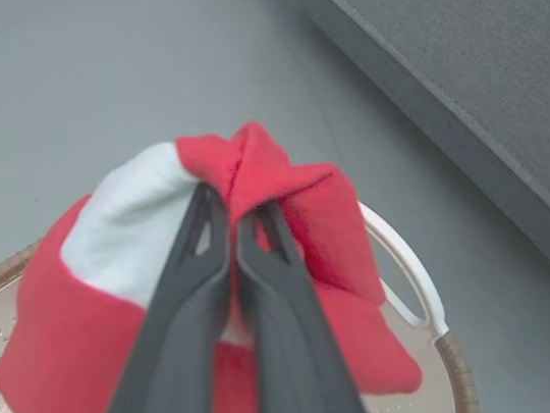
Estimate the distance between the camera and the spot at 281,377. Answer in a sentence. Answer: The spot at 281,377 lies at roughly 6.3 cm from the camera.
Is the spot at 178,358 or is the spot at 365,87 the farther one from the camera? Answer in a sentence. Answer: Given the spot at 178,358 and the spot at 365,87, the farther one from the lens is the spot at 365,87.
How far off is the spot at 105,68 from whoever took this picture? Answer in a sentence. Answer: Measured from the camera, the spot at 105,68 is 53.1 cm away.
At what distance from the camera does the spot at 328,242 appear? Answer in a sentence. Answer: From the lens, the spot at 328,242 is about 10.4 cm away.
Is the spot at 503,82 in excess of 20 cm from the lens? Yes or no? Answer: yes
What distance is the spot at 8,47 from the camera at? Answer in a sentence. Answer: The spot at 8,47 has a depth from the camera of 52.3 cm.
